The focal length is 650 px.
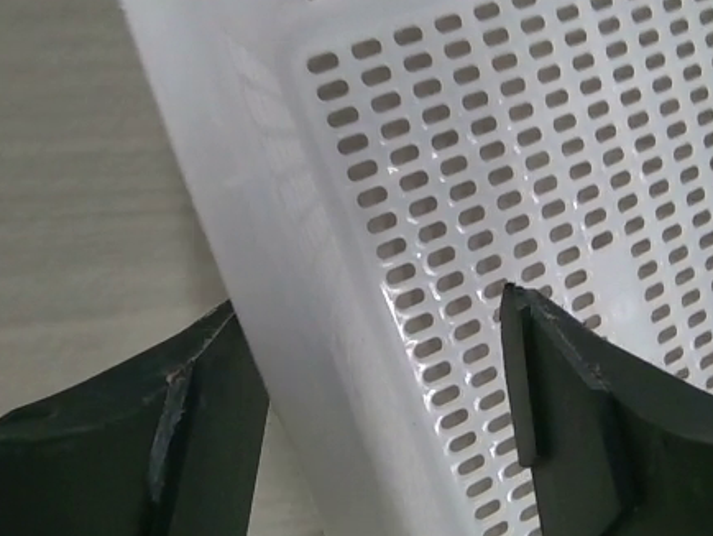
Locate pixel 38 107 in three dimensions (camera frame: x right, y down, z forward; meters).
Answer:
(-0.095, -0.048, 0.196)

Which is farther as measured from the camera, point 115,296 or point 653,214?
point 653,214

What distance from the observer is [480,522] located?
232mm

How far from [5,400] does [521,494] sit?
17.5 cm

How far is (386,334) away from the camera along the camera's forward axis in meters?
0.215

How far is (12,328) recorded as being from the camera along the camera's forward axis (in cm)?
20.4

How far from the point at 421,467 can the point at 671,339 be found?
0.353 feet

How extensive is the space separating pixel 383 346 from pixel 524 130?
0.088 m

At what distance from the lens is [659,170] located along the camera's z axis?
0.751 ft

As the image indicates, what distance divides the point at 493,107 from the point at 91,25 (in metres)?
0.129

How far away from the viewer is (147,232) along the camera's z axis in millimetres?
207

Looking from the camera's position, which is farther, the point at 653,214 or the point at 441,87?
the point at 653,214

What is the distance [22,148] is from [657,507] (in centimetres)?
19.4

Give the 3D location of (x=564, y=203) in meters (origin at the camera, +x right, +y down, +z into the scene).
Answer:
(0.074, -0.023, 0.223)

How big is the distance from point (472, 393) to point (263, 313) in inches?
5.19

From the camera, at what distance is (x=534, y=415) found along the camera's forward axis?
12.7cm

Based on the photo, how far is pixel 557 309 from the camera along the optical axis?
0.416 ft

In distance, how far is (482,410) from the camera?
227 mm

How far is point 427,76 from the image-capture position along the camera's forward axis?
0.207 meters

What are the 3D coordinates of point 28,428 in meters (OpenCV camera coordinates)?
(-0.034, 0.017, 0.071)
